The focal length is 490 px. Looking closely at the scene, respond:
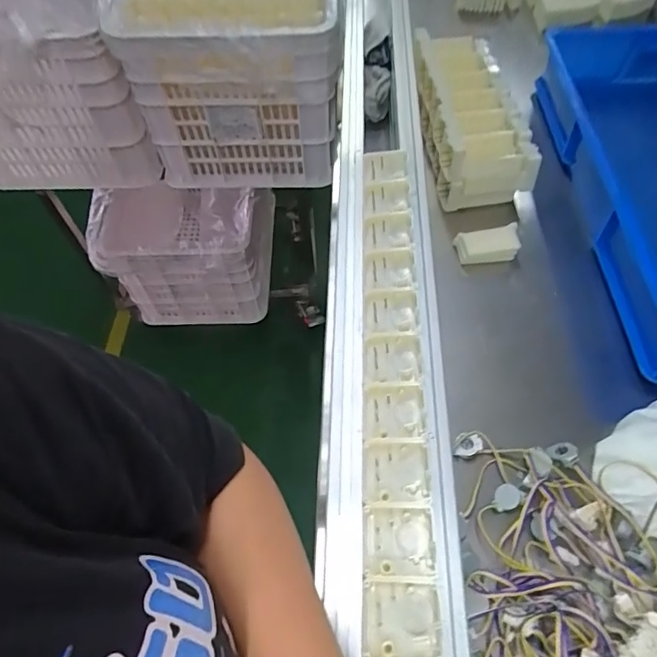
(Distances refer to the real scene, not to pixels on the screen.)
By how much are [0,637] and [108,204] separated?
1.345 m

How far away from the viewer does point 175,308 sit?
140.0 centimetres

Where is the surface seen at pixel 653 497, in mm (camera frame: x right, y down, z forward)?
(320, 167, 486)

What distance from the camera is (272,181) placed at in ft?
3.434

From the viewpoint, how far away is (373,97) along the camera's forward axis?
793mm

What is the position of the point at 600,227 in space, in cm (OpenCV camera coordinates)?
(35.9, -13.3, 65.0)

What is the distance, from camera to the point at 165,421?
26.1 cm

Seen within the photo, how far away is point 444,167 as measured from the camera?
2.264 ft

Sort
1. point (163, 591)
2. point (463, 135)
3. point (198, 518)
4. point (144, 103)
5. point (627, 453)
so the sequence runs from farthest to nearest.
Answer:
point (144, 103) → point (463, 135) → point (627, 453) → point (198, 518) → point (163, 591)

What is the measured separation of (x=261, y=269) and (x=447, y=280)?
2.721 ft

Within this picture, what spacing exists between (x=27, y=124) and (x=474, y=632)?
1061 mm

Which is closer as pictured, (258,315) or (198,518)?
(198,518)

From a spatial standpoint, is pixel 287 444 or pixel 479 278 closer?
pixel 479 278

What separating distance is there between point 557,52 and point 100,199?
1.080 m

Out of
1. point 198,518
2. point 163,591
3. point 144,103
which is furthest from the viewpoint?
point 144,103

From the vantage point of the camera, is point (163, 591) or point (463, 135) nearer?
point (163, 591)

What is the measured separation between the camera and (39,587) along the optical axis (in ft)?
0.565

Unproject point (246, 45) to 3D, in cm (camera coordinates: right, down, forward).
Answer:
(-13.1, -45.5, 79.0)

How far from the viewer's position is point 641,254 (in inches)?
24.35

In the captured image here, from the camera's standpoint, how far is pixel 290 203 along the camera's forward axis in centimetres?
166.8

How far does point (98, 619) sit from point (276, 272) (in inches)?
65.05

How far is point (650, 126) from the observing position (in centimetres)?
80.8

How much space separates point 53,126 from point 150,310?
22.94 inches
